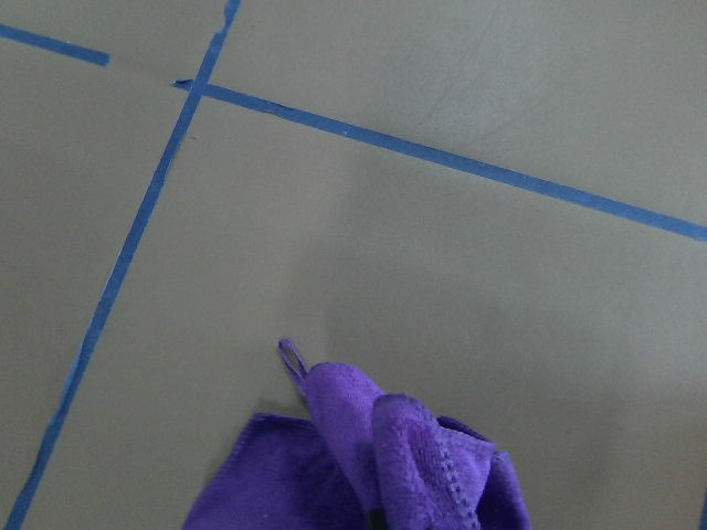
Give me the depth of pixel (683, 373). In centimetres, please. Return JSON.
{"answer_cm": 32.1}

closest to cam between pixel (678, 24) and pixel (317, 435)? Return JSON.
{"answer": "pixel (317, 435)"}

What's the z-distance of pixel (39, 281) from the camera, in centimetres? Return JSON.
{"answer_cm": 34.6}

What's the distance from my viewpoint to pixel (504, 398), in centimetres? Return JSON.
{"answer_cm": 32.2}

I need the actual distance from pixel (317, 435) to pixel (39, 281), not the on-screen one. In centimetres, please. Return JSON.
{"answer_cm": 21.5}

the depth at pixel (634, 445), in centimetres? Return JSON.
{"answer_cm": 31.4}

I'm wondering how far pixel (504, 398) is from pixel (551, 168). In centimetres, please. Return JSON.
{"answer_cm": 15.8}

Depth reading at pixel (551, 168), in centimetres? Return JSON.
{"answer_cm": 34.9}

